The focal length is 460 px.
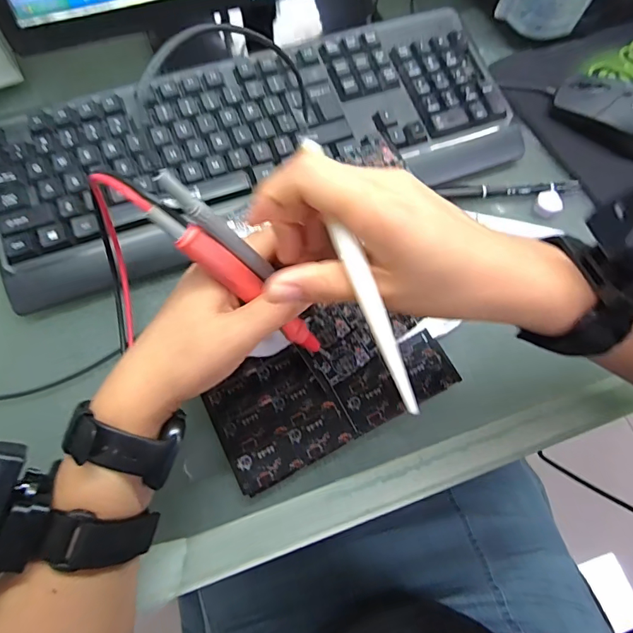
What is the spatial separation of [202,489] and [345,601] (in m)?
0.28

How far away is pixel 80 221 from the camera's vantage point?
33.7 centimetres

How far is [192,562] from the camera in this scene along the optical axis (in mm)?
298

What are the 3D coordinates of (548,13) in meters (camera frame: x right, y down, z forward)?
(0.220, -0.289, 0.438)

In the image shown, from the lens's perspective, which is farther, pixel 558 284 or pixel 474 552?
pixel 474 552

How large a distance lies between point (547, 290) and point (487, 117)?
9.61 inches

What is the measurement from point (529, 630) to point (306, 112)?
535mm

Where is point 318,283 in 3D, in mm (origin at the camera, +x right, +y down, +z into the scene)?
(1, -16, 217)

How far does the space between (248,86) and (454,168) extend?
19.0 cm

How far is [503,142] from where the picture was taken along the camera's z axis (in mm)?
415

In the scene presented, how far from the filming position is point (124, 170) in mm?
349

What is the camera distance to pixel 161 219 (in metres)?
0.21

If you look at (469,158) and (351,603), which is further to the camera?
(351,603)

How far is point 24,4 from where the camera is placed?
0.32 m

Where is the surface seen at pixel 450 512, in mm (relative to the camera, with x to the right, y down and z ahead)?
(151, 221, 535)

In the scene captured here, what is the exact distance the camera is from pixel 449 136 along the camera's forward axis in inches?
15.67

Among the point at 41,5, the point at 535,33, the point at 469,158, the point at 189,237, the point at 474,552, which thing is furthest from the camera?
the point at 474,552

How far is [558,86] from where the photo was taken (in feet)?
1.44

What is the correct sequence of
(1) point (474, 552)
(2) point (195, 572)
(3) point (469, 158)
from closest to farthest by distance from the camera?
(2) point (195, 572) < (3) point (469, 158) < (1) point (474, 552)

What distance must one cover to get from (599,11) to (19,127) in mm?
554

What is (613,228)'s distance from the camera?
0.678ft

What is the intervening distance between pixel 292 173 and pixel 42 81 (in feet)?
1.25

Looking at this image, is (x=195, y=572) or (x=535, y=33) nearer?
(x=195, y=572)
